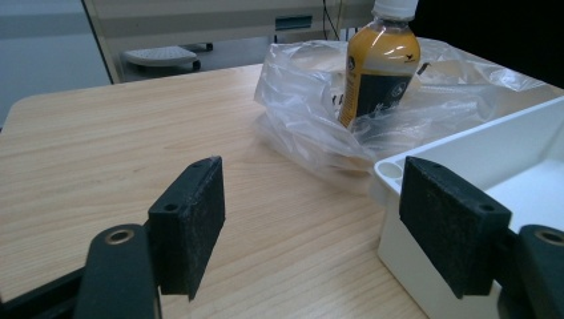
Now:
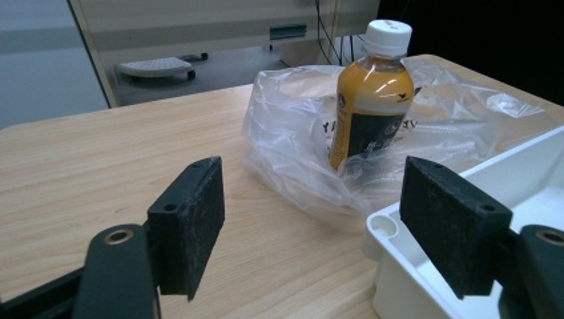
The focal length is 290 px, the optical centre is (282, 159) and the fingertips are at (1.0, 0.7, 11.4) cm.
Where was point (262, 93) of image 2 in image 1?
[275, 61]
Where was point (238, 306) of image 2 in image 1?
[251, 252]
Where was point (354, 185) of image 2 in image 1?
[363, 138]
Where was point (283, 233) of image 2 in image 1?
[293, 192]
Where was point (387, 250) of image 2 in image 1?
[394, 190]
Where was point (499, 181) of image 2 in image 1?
[500, 145]
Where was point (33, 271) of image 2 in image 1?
[60, 218]
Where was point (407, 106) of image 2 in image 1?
[414, 69]
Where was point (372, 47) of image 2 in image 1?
[381, 10]
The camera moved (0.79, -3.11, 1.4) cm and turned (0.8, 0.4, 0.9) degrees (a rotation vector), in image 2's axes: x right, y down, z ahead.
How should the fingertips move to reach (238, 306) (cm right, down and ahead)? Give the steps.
In image 1: (251, 252)
Lens distortion: small
Without the rotation = (251, 252) rotated by (-0.8, -0.4, -0.9) degrees = (250, 257)
Disparity in y = 257 - 306 = -49 px
Pixels from centre = 257 - 159 = 98 px
Depth = (focal length * move down - pixels from centre * move ahead) / disparity = (290 * (-3.11) - 98 * 1.4) / (-49) = (-901.9 - 137.2) / (-49) = -1039.1 / (-49) = 21.2 cm
Right of the camera = (x - centre x) * depth / focal length = (238 - 282) * 21.2 / 290 = -3.2 cm
Down from the camera = (y - centre y) * depth / focal length = (306 - 159) * 21.2 / 290 = 10.7 cm
From the fingertips = (right, down, depth) - fingertips = (-3.2, 10.7, 21.2) - (1.0, 0.7, 11.4) = (-4.2, 10.0, 9.8) cm
Between the fingers? no
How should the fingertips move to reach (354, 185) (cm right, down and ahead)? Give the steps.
In image 1: (363, 138)
Lens distortion: small
Without the rotation = (363, 138) rotated by (-0.8, -0.4, -0.9) degrees = (360, 141)
Disparity in y = 141 - 185 = -44 px
Pixels from centre = 141 - 159 = -18 px
Depth = (focal length * move down - pixels from centre * move ahead) / disparity = (290 * (-3.11) - (-18) * 1.4) / (-44) = (-901.9 - (-25.2)) / (-44) = -876.7 / (-44) = 19.9 cm
Right of the camera = (x - centre x) * depth / focal length = (354 - 282) * 19.9 / 290 = 4.9 cm
Down from the camera = (y - centre y) * depth / focal length = (185 - 159) * 19.9 / 290 = 1.8 cm
From the fingertips = (right, down, depth) - fingertips = (4.9, 1.8, 19.9) - (1.0, 0.7, 11.4) = (3.9, 1.1, 8.5) cm
Between the fingers? no
